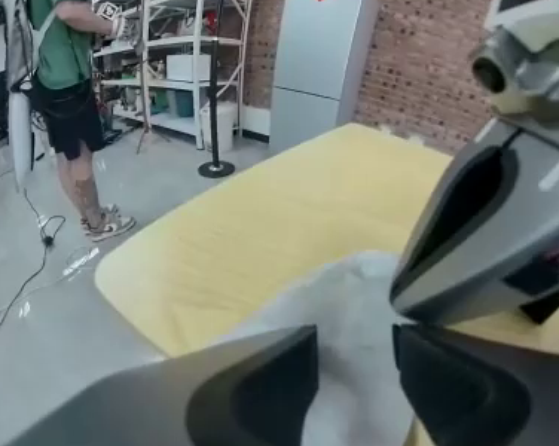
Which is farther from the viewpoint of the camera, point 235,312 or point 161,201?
point 161,201

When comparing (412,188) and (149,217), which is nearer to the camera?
(412,188)

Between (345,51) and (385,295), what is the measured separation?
1.485m

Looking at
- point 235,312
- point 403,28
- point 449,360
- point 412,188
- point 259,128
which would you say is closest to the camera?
point 449,360

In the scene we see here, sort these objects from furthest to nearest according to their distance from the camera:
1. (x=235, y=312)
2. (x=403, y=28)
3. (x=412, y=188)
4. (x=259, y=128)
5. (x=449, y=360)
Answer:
1. (x=259, y=128)
2. (x=403, y=28)
3. (x=412, y=188)
4. (x=235, y=312)
5. (x=449, y=360)

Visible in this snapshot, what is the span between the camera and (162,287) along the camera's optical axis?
141 millimetres

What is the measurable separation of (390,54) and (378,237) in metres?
1.971

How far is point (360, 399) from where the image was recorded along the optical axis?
3.51 inches

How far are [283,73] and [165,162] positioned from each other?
4.059 ft

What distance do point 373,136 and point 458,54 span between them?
1.630 meters

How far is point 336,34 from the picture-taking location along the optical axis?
1079mm

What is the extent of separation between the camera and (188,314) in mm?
128

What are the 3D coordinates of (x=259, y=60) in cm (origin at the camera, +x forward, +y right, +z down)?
(202.8, -29.4, -162.2)

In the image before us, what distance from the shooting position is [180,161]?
197.7 centimetres

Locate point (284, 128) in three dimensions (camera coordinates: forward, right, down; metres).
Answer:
(1.607, 0.015, -0.694)

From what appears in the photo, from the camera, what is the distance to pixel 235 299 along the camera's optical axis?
13.7cm

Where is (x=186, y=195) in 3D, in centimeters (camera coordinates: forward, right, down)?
(157.7, -64.3, -18.3)

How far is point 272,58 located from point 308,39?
0.916 meters

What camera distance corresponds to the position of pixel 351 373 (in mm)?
100

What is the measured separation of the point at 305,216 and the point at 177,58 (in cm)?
250.3

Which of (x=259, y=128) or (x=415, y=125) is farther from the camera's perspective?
(x=259, y=128)

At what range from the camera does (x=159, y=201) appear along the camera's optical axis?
1522mm

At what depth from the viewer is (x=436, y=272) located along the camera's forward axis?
0.087 m
